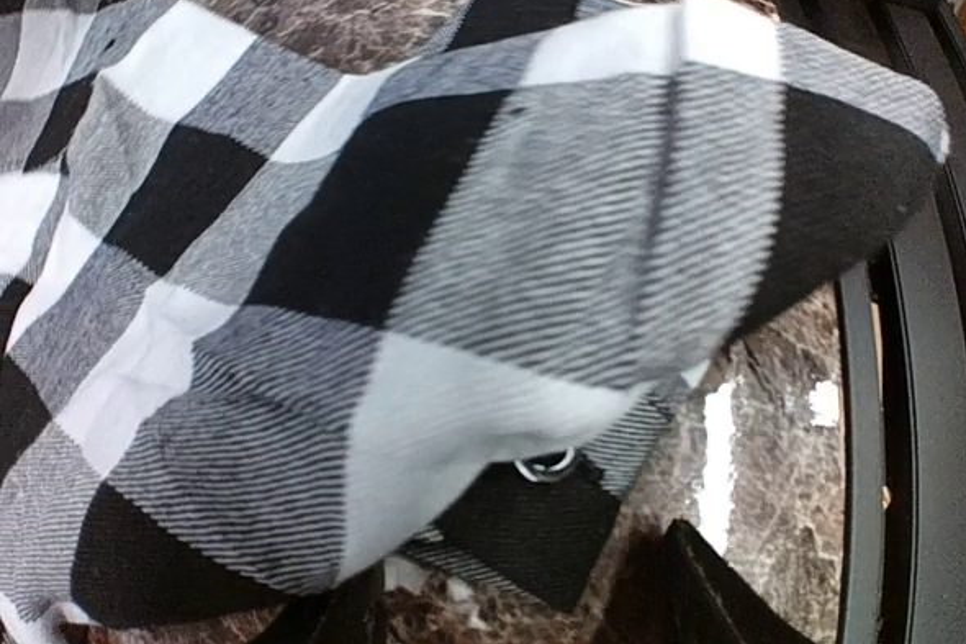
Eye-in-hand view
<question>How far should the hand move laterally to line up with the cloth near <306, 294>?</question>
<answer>left: 2.9cm</answer>
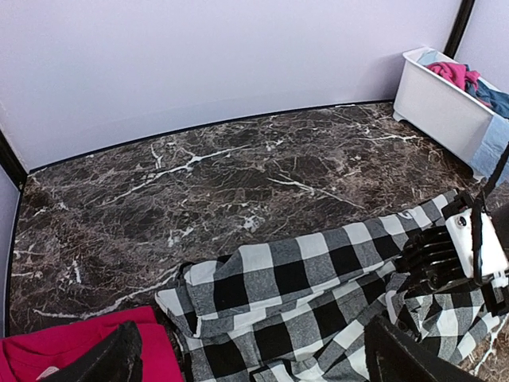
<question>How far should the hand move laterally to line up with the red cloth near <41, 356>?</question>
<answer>left: 23.5cm</answer>
